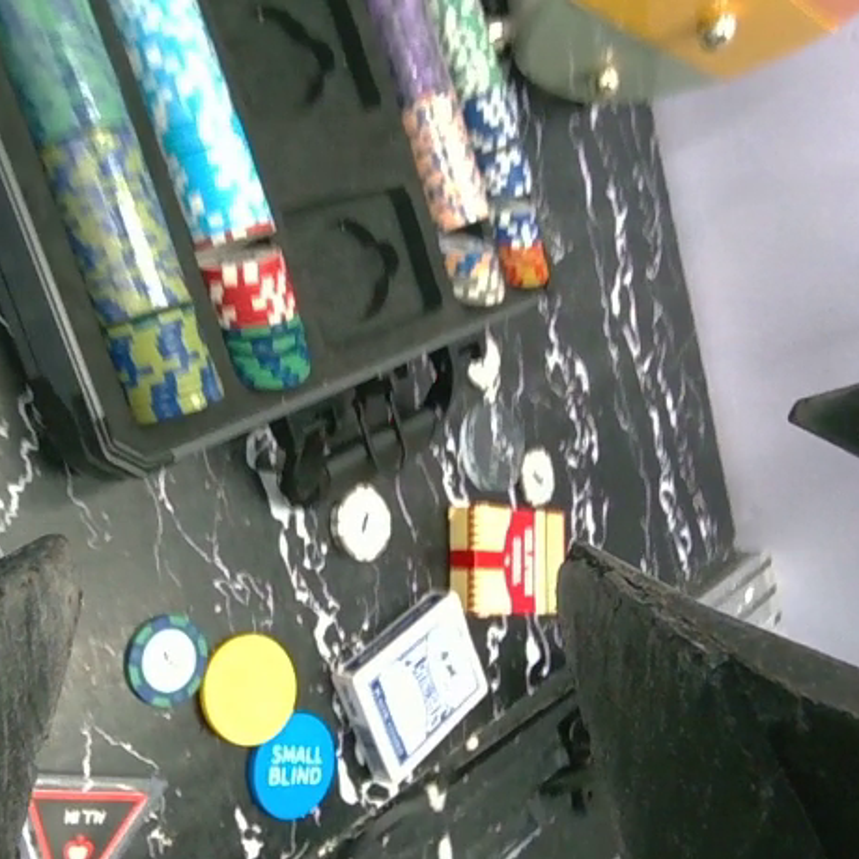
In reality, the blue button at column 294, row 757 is 4.9 cm wide.
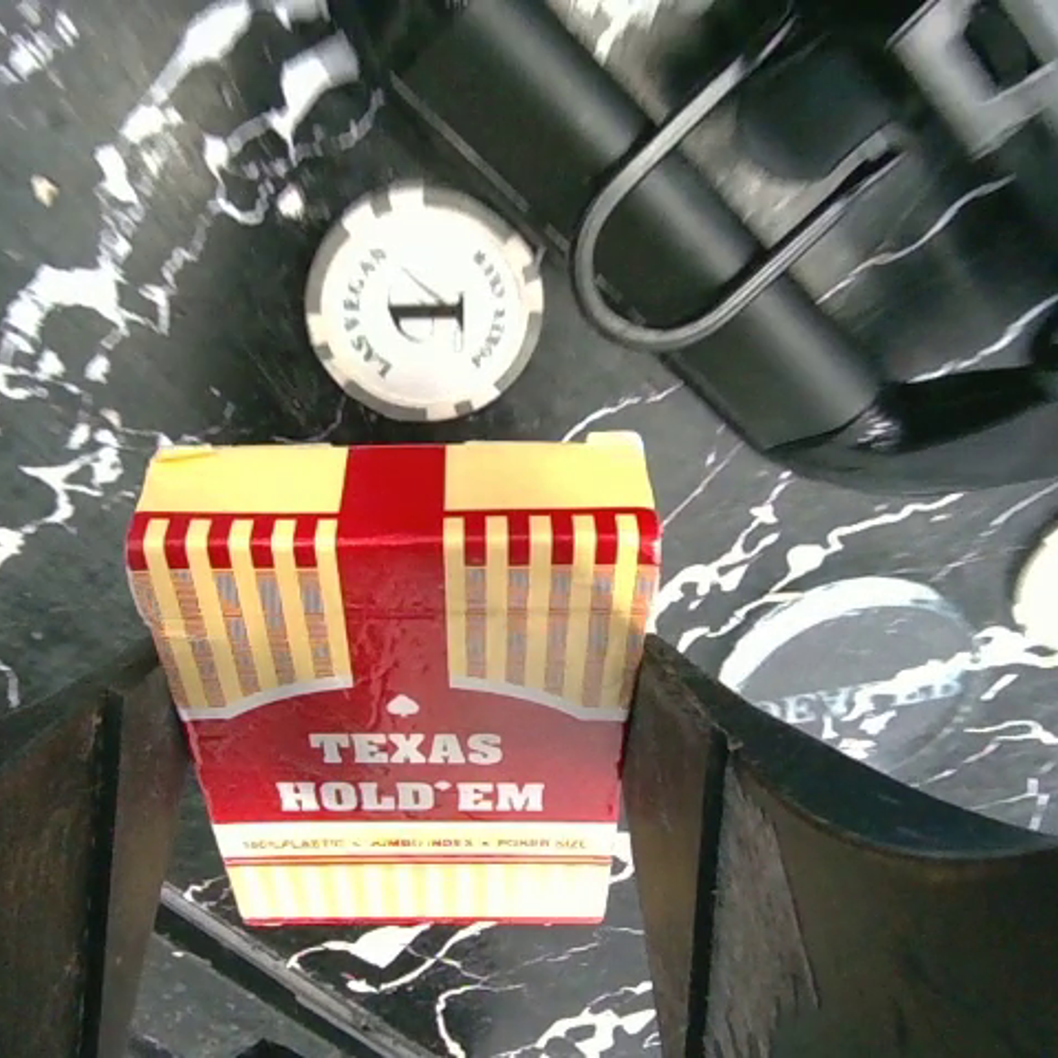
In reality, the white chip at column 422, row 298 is 3.9 cm wide.
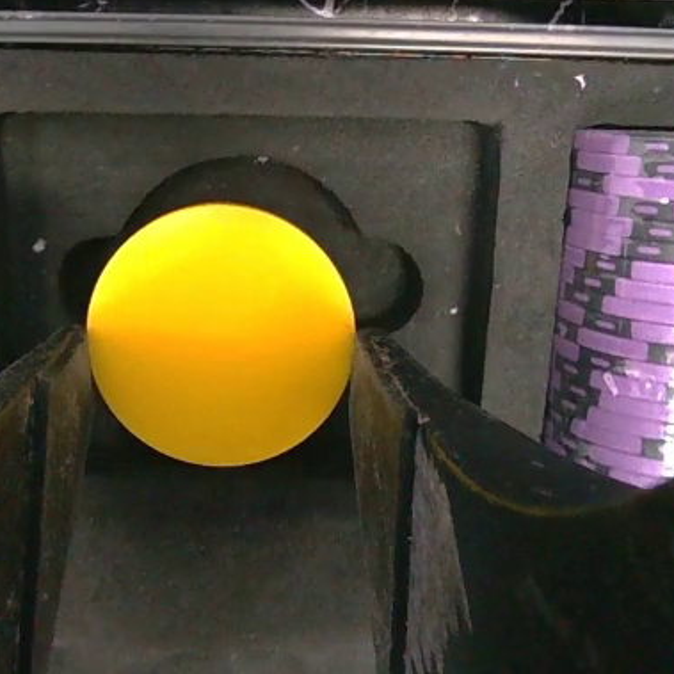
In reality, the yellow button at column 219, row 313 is 4.6 cm wide.
